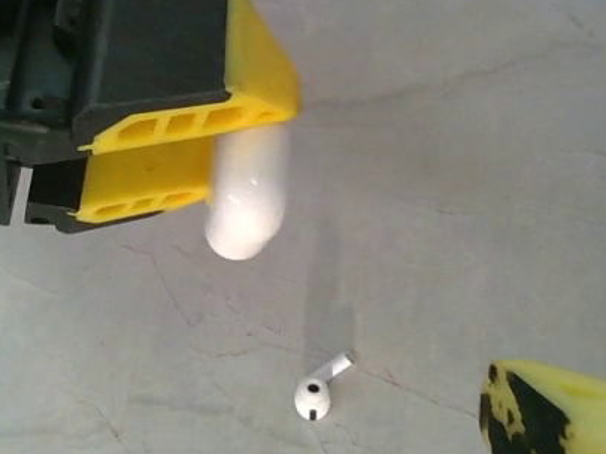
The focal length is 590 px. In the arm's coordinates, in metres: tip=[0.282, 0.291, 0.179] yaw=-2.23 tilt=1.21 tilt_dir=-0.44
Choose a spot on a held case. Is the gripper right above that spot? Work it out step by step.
Held case: pixel (248, 202)
Spot straight below the gripper: below the picture
Offset right in the picture ≈ -0.014 m
Offset up in the picture ≈ 0.065 m
Picture right, in the arm's axes = (cos(yaw), sin(yaw)) = (cos(-2.23), sin(-2.23)) = (-0.612, -0.790)
Picture up, in the arm's axes = (-sin(yaw), cos(yaw)) = (0.790, -0.612)
Move = offset right × picture right + offset up × picture up = -0.014 × (-0.612, -0.790) + 0.065 × (0.790, -0.612) = (0.060, -0.029) m
Goal = tip + move = (0.282, 0.291) + (0.060, -0.029) = (0.342, 0.262) m
Distance to move = √(0.060² + (-0.029)²) = 0.067 m
Lined up (within 0.02 m)? 0.067 ≥ 0.02, so no
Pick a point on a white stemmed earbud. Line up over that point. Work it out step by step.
White stemmed earbud: pixel (320, 390)
Spot straight below the gripper: below the picture
Offset right in the picture ≈ -0.043 m
Offset up in the picture ≈ 0.050 m
Picture right, in the arm's axes = (cos(yaw), sin(yaw)) = (cos(-2.23), sin(-2.23)) = (-0.612, -0.790)
Picture up, in the arm's axes = (-sin(yaw), cos(yaw)) = (0.790, -0.612)
Move = offset right × picture right + offset up × picture up = -0.043 × (-0.612, -0.790) + 0.050 × (0.790, -0.612) = (0.066, 0.003) m
Goal = tip + move = (0.282, 0.291) + (0.066, 0.003) = (0.348, 0.294) m
Distance to move = √(0.066² + 0.003²) = 0.066 m
Lined up before moving (within 0.02 m)? 0.066 ≥ 0.02, so no
